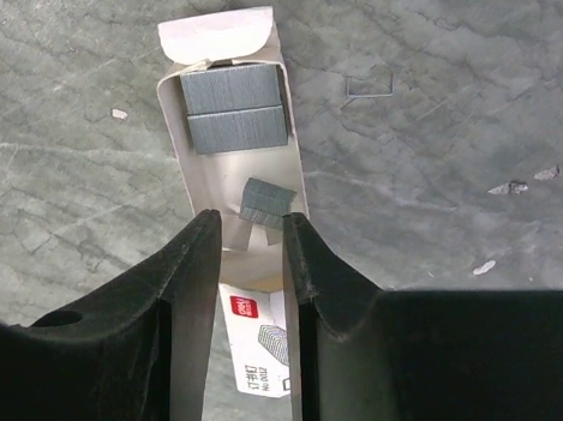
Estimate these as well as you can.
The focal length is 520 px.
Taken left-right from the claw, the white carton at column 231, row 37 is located 4 millimetres to the left.
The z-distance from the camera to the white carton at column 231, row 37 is 129 millimetres.
